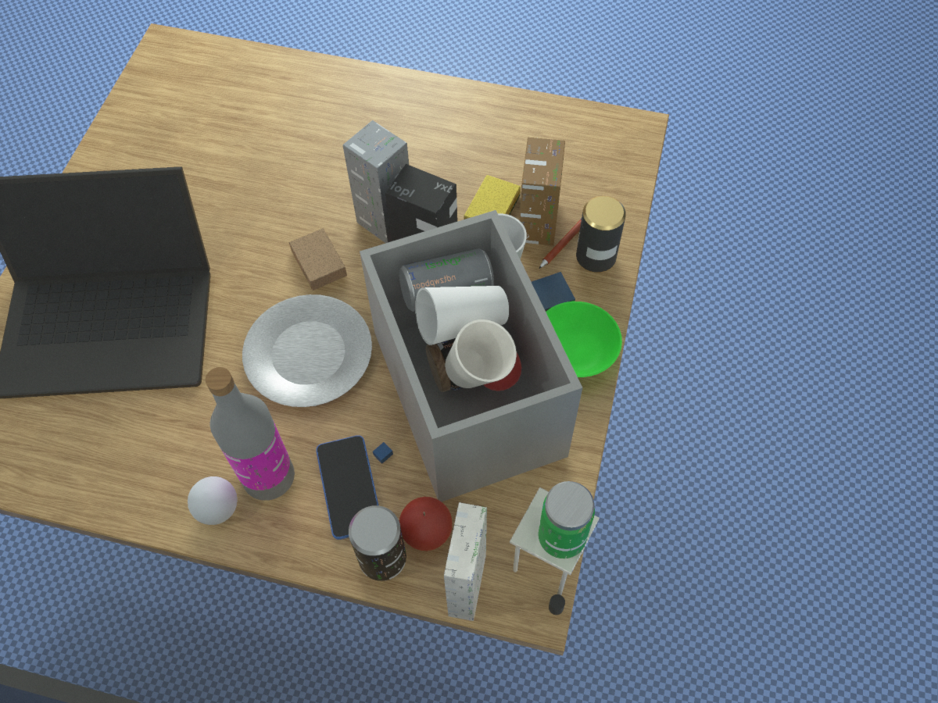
1. At what distance from the camera does the laptop at 102,283 appear?
The camera depth at the laptop at 102,283 is 1.51 m.
2. How far off is the box at 541,189 from whoever took this picture?
The distance from the camera to the box at 541,189 is 1.44 m.
3. What depth would a depth sensor at the camera report for the phone at 345,481?
The distance between the camera and the phone at 345,481 comes out to 1.35 m.
4. If I drew a straight line from the box at 541,189 to the cup at 481,355, how long would it be?
The segment joining the box at 541,189 and the cup at 481,355 has a length of 0.30 m.
5. Need depth of point 827,255 from the camera.
Point 827,255 sits 2.33 m from the camera.
